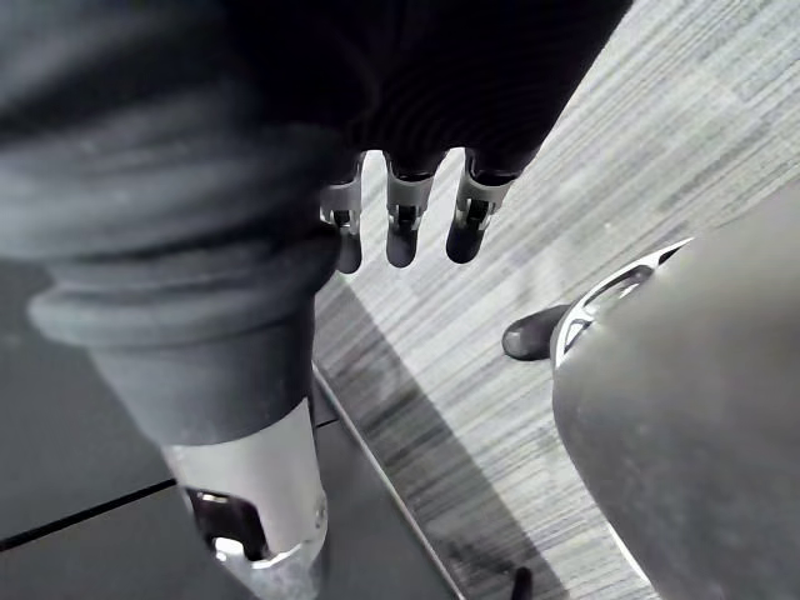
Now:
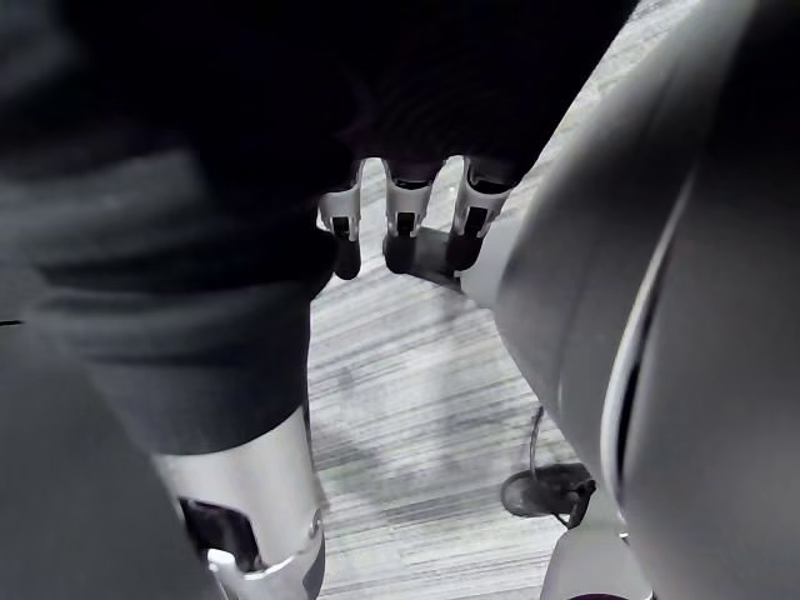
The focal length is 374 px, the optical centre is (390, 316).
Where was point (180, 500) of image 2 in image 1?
on the gripper
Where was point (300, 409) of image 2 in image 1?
on the gripper
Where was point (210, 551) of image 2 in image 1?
on the gripper
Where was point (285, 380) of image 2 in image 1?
on the gripper
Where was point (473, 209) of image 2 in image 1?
on the gripper
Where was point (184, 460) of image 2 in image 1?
on the gripper
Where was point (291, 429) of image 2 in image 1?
on the gripper
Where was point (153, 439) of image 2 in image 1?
on the gripper
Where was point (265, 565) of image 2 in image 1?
on the gripper
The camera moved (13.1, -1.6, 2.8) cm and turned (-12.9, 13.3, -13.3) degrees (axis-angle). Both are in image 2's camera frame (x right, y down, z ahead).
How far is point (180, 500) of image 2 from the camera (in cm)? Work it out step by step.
In image 1: it moves with the camera, so can't triangulate
Depth by eye ~ 6.6 cm
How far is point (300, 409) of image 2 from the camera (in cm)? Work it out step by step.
In image 1: it moves with the camera, so can't triangulate
Depth by eye ~ 7.3 cm
